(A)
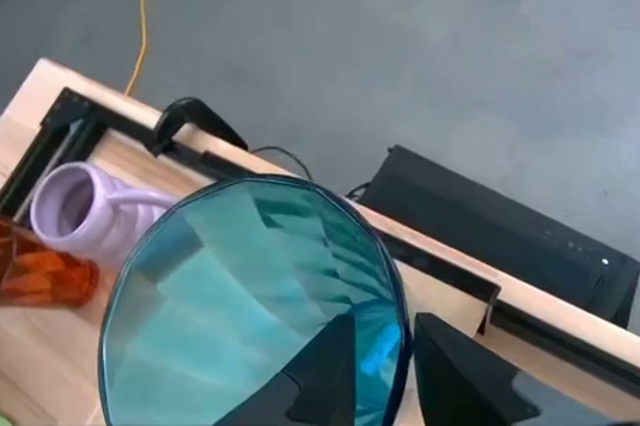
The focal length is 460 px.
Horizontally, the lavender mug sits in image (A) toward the left.
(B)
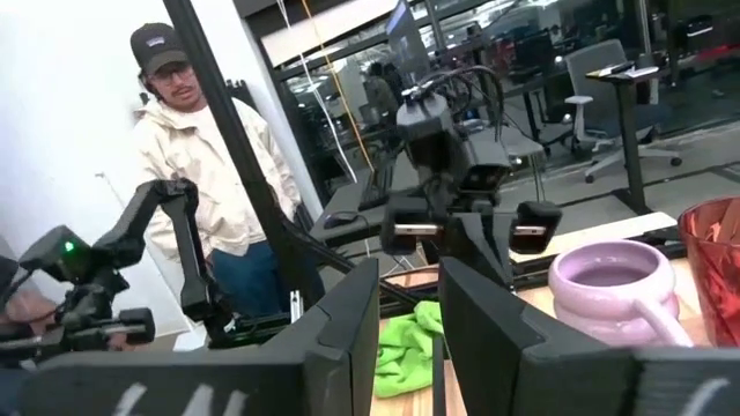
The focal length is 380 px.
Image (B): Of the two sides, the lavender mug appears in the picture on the right.
